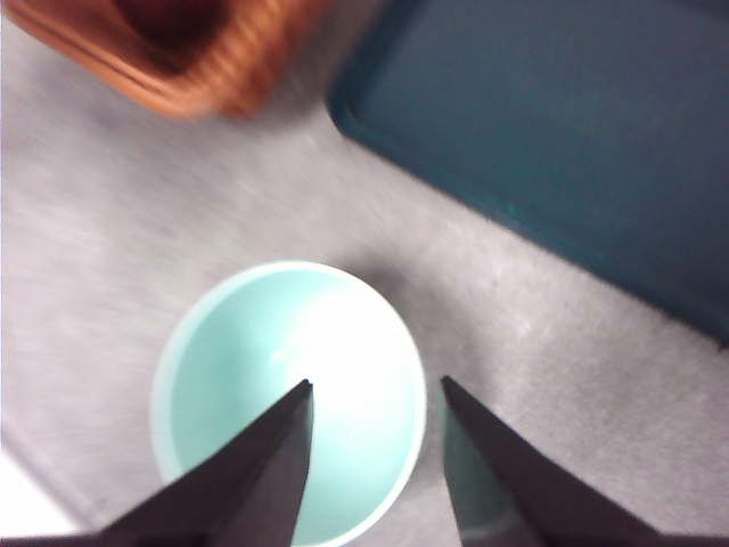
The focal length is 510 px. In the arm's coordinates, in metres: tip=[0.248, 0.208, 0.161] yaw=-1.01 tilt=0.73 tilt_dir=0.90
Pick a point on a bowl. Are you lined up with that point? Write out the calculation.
Bowl: at (234, 382)
Where the gripper would land if lowered vertically: (455, 418)
Error right in the picture ~ -0.105 m
Error up in the picture ~ 0.017 m
Picture right, in the arm's axes = (cos(yaw), sin(yaw)) = (cos(-1.01), sin(-1.01)) = (0.532, -0.847)
Picture up, in the arm's axes = (-sin(yaw), cos(yaw)) = (0.847, 0.532)
Move = error right * picture right + error up * picture up = -0.105 * (0.532, -0.847) + 0.017 * (0.847, 0.532) = (-0.041, 0.098) m
Target = tip + move = (0.248, 0.208) + (-0.041, 0.098) = (0.207, 0.306) m
Length of the move = sqrt((-0.041)**2 + 0.098**2) = 0.106 m
Lined up (within 0.02 m)? 0.106 >= 0.02, so no
